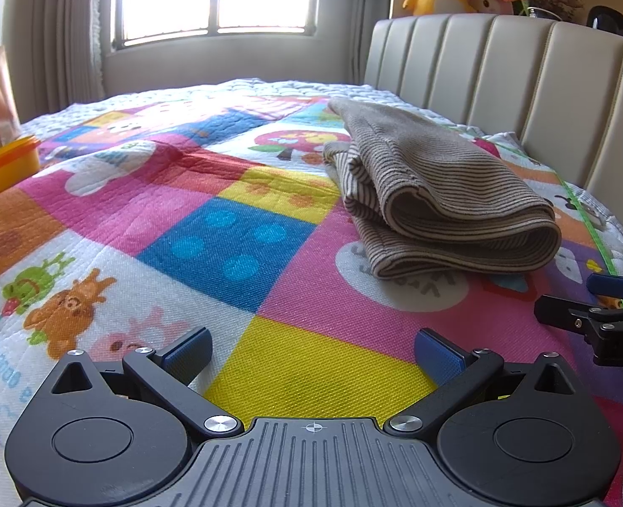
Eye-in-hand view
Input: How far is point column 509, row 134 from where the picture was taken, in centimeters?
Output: 50.1
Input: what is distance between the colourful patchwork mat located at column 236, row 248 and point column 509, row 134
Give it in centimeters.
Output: 58.0
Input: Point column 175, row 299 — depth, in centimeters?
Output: 16.4
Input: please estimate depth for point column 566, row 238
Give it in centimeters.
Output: 25.4
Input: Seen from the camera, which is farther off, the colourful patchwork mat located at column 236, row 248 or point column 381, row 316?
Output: colourful patchwork mat located at column 236, row 248
